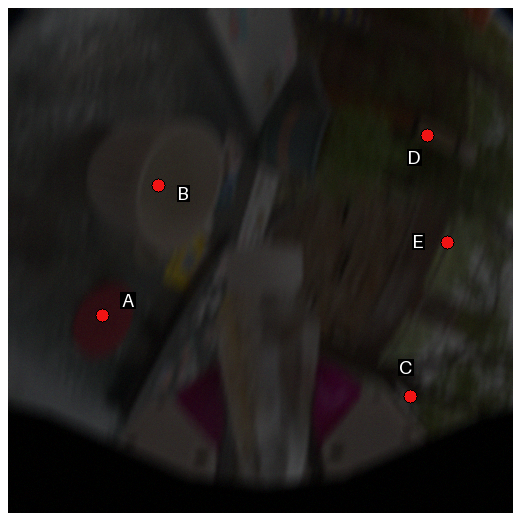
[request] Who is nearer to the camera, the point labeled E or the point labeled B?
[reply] the point labeled B
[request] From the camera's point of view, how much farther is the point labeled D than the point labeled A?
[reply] 142.7 centimeters
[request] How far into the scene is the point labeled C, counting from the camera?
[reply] 287.4 centimeters
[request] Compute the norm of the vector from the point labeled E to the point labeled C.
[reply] 244.0 centimeters
